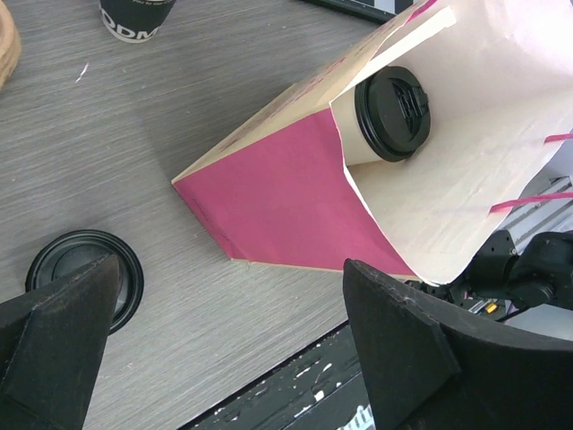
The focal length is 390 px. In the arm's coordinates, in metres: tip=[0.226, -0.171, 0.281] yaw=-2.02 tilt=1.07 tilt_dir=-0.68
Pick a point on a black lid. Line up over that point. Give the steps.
Black lid: pixel (390, 96)
Where the gripper would land: (141, 270)
Gap right in the image ~ 0.193 m
Gap up in the image ~ 0.153 m
Image right, in the arm's axes = (cos(yaw), sin(yaw)) = (cos(-2.02), sin(-2.02)) = (-0.434, -0.901)
Image up, in the arm's axes = (-sin(yaw), cos(yaw)) = (0.901, -0.434)
Move = gap right * image right + gap up * image up = 0.193 * (-0.434, -0.901) + 0.153 * (0.901, -0.434) = (0.054, -0.240) m
Goal = tip + move = (0.226, -0.171) + (0.054, -0.240) = (0.280, -0.411) m
Length of the move = sqrt(0.054**2 + (-0.240)**2) = 0.246 m
Lined up to begin with (within 0.02 m)? 0.246 >= 0.02, so no
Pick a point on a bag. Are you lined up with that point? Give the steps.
Bag: pixel (301, 208)
Where the gripper would land: (141, 270)
Gap right in the image ~ 0.072 m
Gap up in the image ~ 0.037 m
Image right, in the arm's axes = (cos(yaw), sin(yaw)) = (cos(-2.02), sin(-2.02)) = (-0.434, -0.901)
Image up, in the arm's axes = (-sin(yaw), cos(yaw)) = (0.901, -0.434)
Move = gap right * image right + gap up * image up = 0.072 * (-0.434, -0.901) + 0.037 * (0.901, -0.434) = (0.002, -0.081) m
Goal = tip + move = (0.226, -0.171) + (0.002, -0.081) = (0.228, -0.252) m
Length of the move = sqrt(0.002**2 + (-0.081)**2) = 0.081 m
Lined up (within 0.02 m)? 0.081 >= 0.02, so no
